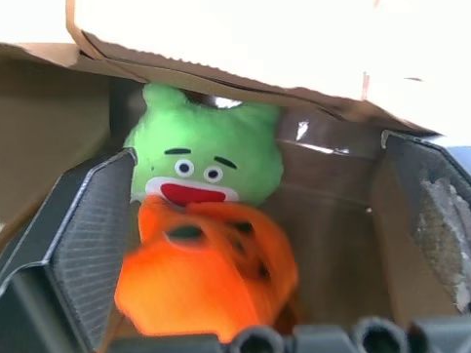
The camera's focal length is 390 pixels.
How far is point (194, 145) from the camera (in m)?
0.199
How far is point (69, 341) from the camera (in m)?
0.066
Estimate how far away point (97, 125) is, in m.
0.198
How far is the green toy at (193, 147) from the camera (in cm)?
21.4
